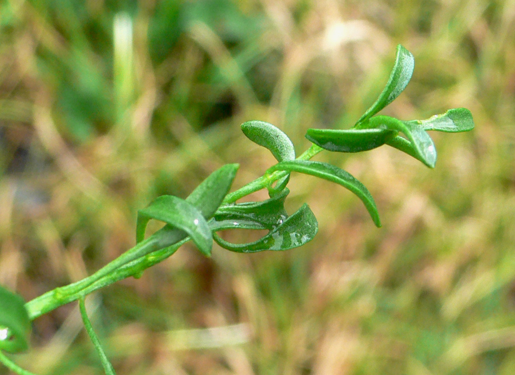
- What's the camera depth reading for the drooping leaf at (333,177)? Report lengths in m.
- 0.113 metres
